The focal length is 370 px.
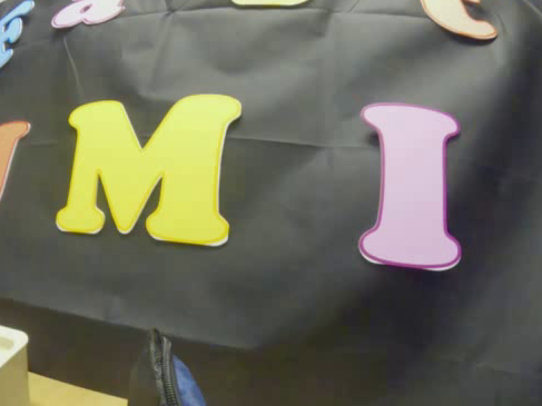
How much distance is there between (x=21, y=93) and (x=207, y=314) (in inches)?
30.54

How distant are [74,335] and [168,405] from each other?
58.3cm

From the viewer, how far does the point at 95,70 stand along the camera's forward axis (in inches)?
27.13

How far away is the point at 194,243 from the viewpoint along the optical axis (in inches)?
23.14

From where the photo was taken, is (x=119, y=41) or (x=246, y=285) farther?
(x=119, y=41)

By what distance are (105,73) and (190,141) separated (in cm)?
30.3

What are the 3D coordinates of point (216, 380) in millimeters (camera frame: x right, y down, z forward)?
(-90, 352, 543)

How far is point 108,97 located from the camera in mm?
669

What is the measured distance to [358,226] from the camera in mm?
548

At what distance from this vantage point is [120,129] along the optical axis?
2.123 feet

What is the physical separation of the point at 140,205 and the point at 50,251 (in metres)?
0.223

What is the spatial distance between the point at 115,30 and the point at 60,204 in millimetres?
504

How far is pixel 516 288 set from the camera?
1.592 feet

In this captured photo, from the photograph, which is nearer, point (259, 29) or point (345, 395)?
point (345, 395)

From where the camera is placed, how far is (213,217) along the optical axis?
1.949 feet

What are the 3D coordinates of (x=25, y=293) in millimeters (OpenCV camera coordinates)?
(-508, 185, 583)

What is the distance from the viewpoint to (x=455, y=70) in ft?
1.932

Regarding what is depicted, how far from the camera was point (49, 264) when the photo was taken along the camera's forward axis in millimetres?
595

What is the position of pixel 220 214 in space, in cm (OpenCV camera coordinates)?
(-8.4, 2.1, 59.4)

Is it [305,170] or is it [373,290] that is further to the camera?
[305,170]

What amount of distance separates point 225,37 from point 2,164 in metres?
0.599
